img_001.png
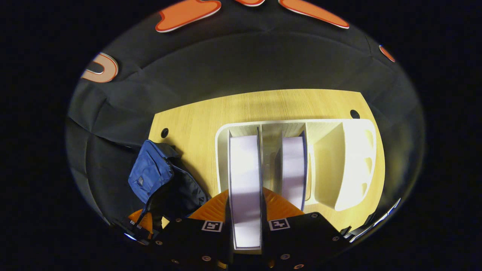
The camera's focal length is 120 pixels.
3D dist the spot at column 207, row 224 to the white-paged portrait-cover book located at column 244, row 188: 7 centimetres
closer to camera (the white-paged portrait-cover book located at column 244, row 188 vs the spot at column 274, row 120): The white-paged portrait-cover book located at column 244, row 188
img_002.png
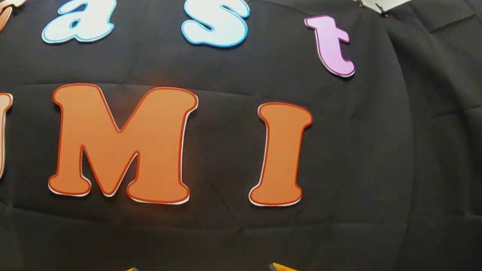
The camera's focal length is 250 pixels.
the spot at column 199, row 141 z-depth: 55 centimetres
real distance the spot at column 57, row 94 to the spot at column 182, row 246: 55 centimetres
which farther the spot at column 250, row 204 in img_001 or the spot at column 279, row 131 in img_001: The spot at column 279, row 131 in img_001
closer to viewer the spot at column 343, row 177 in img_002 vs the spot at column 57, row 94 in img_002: The spot at column 57, row 94 in img_002
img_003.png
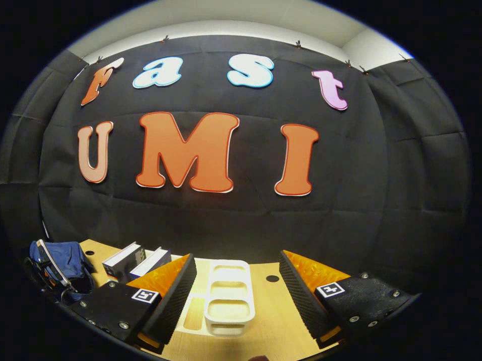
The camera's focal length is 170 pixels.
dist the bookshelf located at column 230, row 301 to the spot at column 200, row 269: 16 centimetres
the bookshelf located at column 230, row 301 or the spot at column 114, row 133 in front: The bookshelf located at column 230, row 301
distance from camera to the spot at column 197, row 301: 34 centimetres
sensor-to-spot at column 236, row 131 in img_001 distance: 24 centimetres
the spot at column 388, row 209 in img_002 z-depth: 70 centimetres
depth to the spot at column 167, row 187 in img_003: 52 centimetres
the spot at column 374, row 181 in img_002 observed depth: 69 centimetres
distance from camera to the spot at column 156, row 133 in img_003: 49 centimetres
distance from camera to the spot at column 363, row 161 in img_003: 58 centimetres
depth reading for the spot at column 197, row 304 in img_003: 33 centimetres
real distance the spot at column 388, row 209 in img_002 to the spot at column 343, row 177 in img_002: 26 centimetres
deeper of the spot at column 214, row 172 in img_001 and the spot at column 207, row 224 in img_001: The spot at column 214, row 172 in img_001
